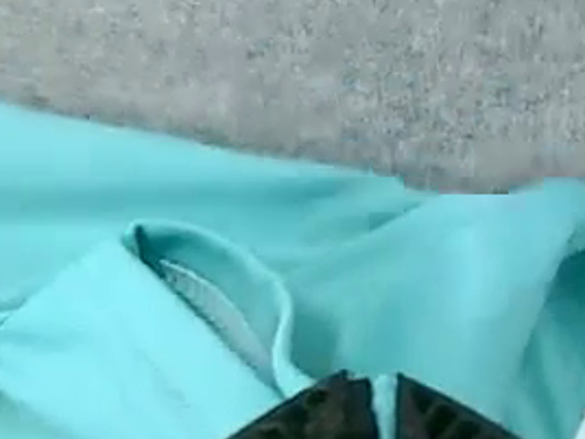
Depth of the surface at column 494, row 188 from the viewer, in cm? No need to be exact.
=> 25
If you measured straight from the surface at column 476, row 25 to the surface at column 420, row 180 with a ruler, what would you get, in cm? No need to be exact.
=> 4
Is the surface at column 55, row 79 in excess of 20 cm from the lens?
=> Yes
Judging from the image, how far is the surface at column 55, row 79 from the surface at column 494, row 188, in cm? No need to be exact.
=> 12
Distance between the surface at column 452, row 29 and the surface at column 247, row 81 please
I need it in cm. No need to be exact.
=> 5
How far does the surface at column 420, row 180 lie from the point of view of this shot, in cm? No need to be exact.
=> 25
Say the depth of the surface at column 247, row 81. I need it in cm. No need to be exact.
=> 26
